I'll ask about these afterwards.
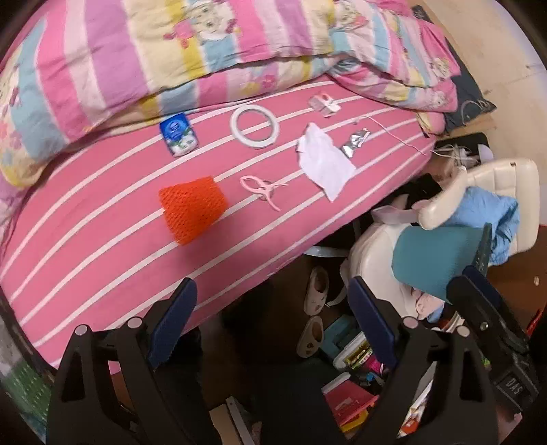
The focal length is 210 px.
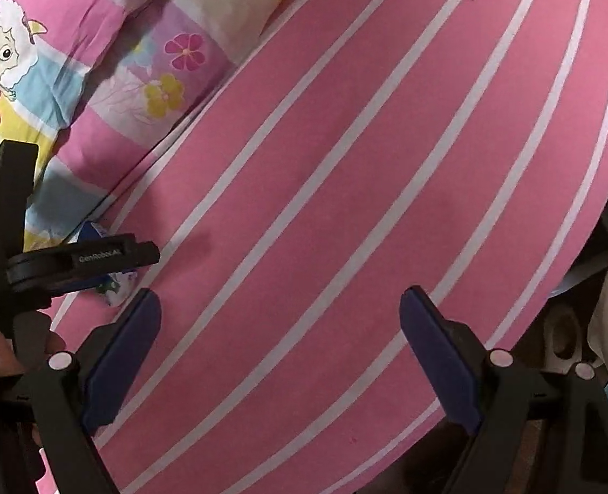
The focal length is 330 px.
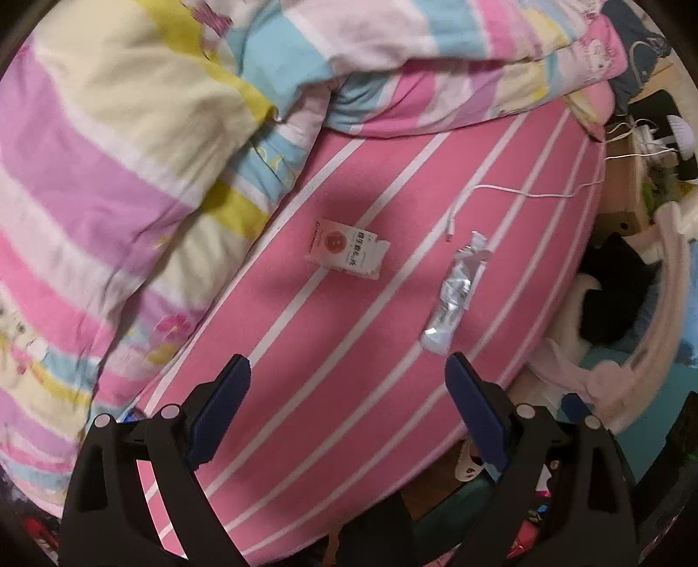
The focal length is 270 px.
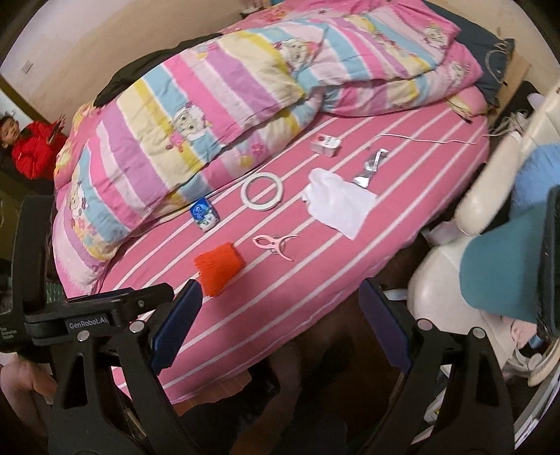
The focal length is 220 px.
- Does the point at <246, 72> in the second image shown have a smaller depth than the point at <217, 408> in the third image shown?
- Nope
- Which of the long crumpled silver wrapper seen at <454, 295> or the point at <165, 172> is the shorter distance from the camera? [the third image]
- The point at <165, 172>
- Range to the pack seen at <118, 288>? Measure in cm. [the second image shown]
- 26.5 centimeters
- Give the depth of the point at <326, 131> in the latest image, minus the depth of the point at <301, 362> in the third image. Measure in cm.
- 28.4 centimeters
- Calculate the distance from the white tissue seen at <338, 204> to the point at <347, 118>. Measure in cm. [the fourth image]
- 28.3 centimeters
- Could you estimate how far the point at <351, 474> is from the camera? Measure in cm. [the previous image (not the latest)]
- 27.3 centimeters
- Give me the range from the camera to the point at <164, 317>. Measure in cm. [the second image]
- 27.0 centimeters
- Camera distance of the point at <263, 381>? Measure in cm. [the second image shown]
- 25.2 centimeters
